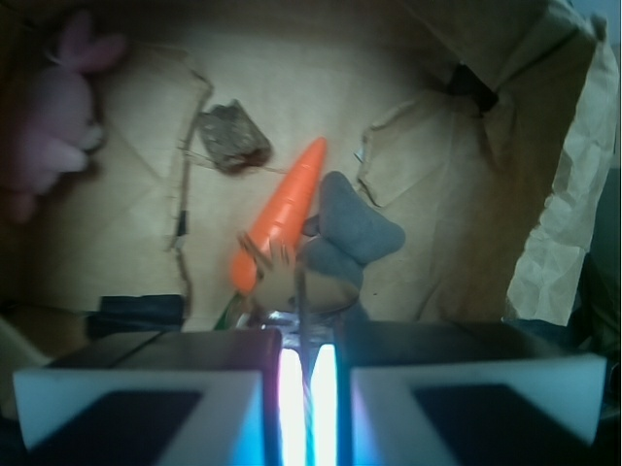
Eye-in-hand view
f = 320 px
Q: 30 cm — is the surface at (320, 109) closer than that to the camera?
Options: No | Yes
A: Yes
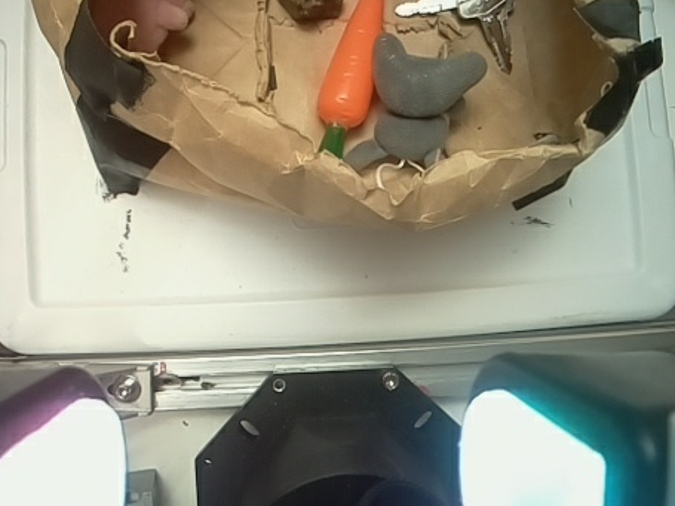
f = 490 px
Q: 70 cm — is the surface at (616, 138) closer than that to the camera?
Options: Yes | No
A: Yes
